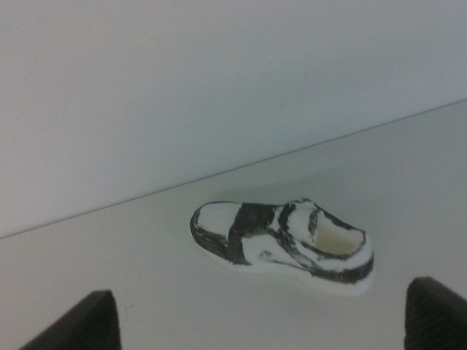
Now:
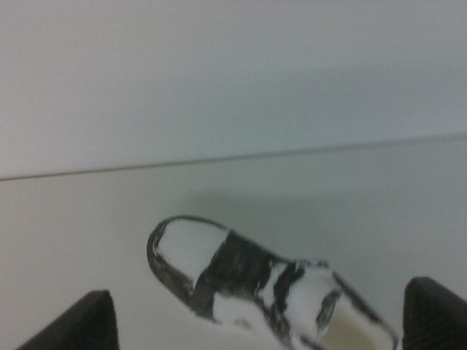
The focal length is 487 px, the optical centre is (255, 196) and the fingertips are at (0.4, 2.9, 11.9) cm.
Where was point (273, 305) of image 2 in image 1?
[279, 229]
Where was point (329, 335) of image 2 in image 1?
[320, 242]
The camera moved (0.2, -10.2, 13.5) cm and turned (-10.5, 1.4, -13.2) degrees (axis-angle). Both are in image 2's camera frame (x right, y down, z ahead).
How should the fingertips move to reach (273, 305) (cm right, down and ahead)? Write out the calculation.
Same point in image 1: (279, 229)
Lens distortion: small
With the camera's turn undone = (279, 229) rotated by (10.5, -1.4, 13.2) degrees = (269, 144)
Disparity in y = 144 - 305 = -161 px
Pixels from centre = 144 - 196 = -52 px
Depth = (focal length * move down - pixels from centre * move ahead) / disparity = (487 * (-10.2) - (-52) * 13.5) / (-161) = (-4967.4 - (-702)) / (-161) = -4265.4 / (-161) = 26.5 cm
Right of the camera = (x - centre x) * depth / focal length = (273 - 255) * 26.5 / 487 = 1.0 cm
Down from the camera = (y - centre y) * depth / focal length = (305 - 196) * 26.5 / 487 = 5.9 cm
From the fingertips = (right, down, depth) - fingertips = (1.0, 5.9, 26.5) - (0.4, 2.9, 11.9) = (0.6, 3.0, 14.6) cm
Between the fingers? no
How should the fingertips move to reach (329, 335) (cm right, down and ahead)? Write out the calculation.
Same point in image 1: (320, 242)
Lens distortion: small
With the camera's turn undone = (320, 242) rotated by (10.5, -1.4, 13.2) degrees = (306, 165)
Disparity in y = 165 - 335 = -170 px
Pixels from centre = 165 - 196 = -31 px
Depth = (focal length * move down - pixels from centre * move ahead) / disparity = (487 * (-10.2) - (-31) * 13.5) / (-170) = (-4967.4 - (-418.5)) / (-170) = -4548.9 / (-170) = 26.8 cm
Right of the camera = (x - centre x) * depth / focal length = (329 - 255) * 26.8 / 487 = 4.1 cm
Down from the camera = (y - centre y) * depth / focal length = (335 - 196) * 26.8 / 487 = 7.6 cm
From the fingertips = (right, down, depth) - fingertips = (4.1, 7.6, 26.8) - (0.4, 2.9, 11.9) = (3.7, 4.7, 14.9) cm
Between the fingers? no
